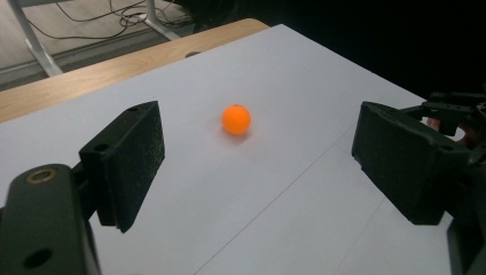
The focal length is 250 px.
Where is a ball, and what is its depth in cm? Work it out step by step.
Pixel: (236, 119)
Edge pixels: (236, 104), (236, 134)
Apparent size = 134 - 104 = 30 px
Physical size ~ 4.0 cm
Depth = focal length * physical size / apparent size = 250 * 4.0 / 30 = 33.3 cm
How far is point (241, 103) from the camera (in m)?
0.396
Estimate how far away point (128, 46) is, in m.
1.727
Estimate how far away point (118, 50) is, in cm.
167.4
